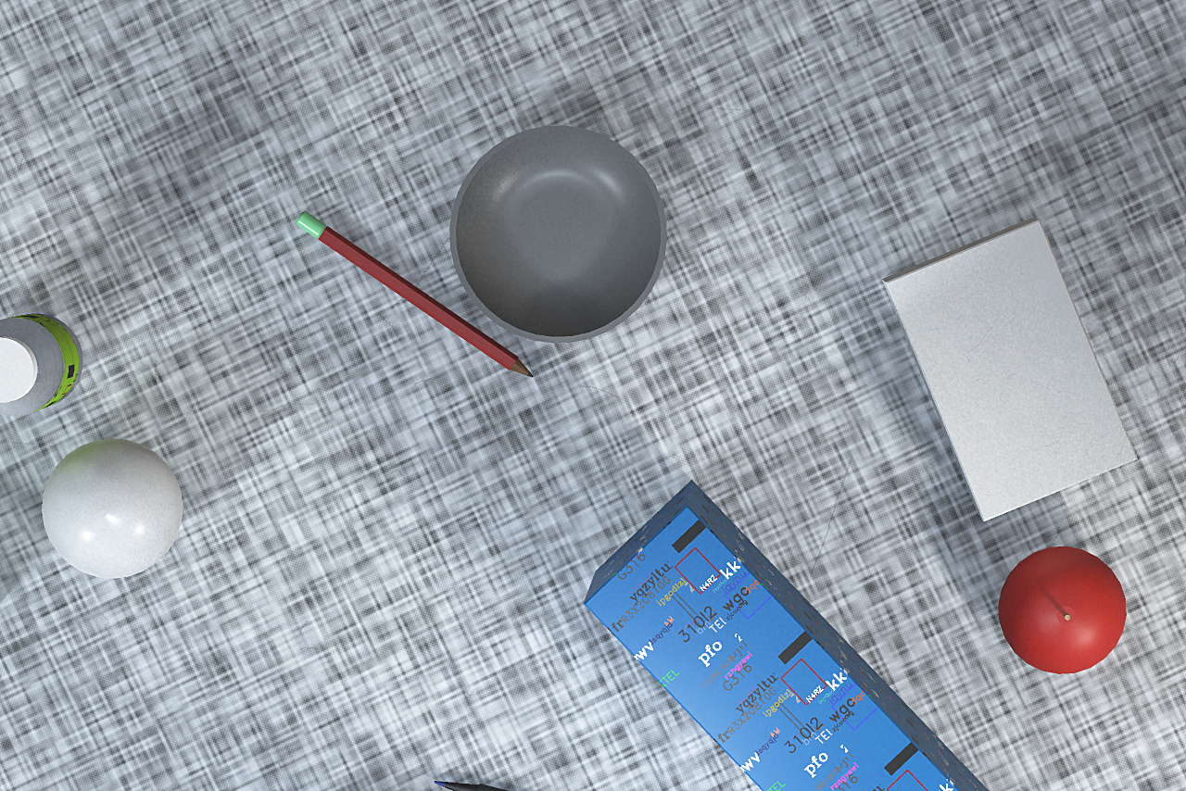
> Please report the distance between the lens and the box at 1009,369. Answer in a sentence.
I'd estimate 2.28 meters.
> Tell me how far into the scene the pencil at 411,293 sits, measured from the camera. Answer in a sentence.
I'd estimate 2.34 meters.
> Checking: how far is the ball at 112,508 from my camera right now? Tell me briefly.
2.29 meters from the camera.
